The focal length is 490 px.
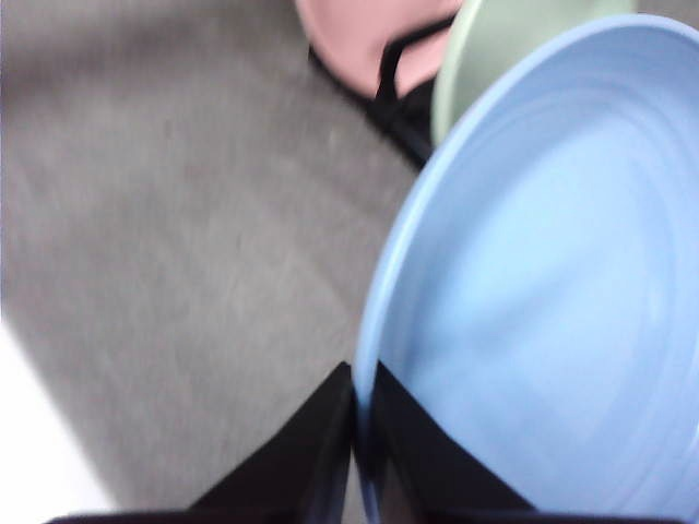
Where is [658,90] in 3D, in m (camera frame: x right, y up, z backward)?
(0.089, 0.051, -0.147)

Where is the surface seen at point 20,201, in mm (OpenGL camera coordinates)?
(-227, 40, -332)

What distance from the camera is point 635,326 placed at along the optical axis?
6.76 inches

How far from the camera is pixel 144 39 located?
41.2cm

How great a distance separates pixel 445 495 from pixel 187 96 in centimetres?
39.3

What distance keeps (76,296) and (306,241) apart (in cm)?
15.1

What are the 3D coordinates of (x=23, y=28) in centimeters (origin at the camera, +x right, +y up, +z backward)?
(-27.1, 18.8, -39.7)

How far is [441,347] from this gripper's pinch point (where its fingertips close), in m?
0.027

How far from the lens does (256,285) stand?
1.099ft

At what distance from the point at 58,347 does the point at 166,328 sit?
0.200ft

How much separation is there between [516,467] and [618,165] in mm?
99

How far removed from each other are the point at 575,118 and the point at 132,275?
11.13 inches

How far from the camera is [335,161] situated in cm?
39.2

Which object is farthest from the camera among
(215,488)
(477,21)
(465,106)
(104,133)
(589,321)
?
(104,133)

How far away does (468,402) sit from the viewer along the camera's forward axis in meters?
0.143

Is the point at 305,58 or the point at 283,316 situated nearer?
the point at 283,316

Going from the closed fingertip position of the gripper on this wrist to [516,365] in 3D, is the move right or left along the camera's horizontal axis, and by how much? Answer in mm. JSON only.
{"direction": "right", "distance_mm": 47}

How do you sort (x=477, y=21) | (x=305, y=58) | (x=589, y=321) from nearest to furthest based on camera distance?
1. (x=589, y=321)
2. (x=477, y=21)
3. (x=305, y=58)

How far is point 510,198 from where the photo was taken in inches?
5.51

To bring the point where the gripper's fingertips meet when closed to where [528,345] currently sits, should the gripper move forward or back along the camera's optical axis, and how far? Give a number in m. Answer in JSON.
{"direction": "forward", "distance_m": 0.029}

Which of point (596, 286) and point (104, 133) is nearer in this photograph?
point (596, 286)

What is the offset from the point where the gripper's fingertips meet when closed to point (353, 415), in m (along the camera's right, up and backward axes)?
(-0.002, -0.004, 0.015)

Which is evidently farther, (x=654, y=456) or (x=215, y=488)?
(x=654, y=456)

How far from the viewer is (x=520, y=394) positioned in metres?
0.152

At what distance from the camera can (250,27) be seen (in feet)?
1.441

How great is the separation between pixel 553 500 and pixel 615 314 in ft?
0.209

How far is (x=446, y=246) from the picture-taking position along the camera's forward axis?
0.132 meters
